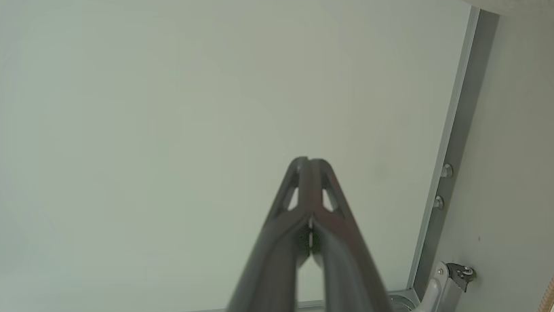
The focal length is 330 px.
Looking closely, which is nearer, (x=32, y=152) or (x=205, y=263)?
(x=32, y=152)

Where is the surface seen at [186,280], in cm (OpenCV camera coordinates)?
(-23.9, 33.2, 92.0)

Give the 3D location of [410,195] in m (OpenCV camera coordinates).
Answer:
(0.331, 0.097, 0.813)

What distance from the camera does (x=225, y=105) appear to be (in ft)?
2.23

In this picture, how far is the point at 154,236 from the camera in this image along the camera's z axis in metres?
0.84

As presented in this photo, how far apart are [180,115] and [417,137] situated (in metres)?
0.52

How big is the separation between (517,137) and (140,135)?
0.75 m

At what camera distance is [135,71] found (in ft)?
2.10

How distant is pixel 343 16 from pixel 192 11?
0.899 feet

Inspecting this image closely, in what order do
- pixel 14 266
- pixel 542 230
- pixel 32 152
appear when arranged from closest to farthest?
pixel 542 230, pixel 32 152, pixel 14 266

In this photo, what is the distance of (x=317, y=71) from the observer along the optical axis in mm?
653

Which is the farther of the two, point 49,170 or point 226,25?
point 49,170

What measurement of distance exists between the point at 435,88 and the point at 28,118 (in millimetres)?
828

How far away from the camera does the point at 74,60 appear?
624 mm

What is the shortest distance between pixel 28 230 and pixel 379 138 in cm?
84.4

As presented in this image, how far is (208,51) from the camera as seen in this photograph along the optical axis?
628 millimetres

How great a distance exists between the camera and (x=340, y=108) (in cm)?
69.3

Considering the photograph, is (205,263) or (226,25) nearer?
(226,25)

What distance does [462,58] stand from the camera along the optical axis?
0.65 metres

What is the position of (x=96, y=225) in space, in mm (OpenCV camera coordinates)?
(-423, 163, 814)

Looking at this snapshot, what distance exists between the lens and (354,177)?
782 millimetres

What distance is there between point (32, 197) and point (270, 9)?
26.03 inches

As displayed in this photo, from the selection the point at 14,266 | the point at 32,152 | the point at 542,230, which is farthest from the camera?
the point at 14,266
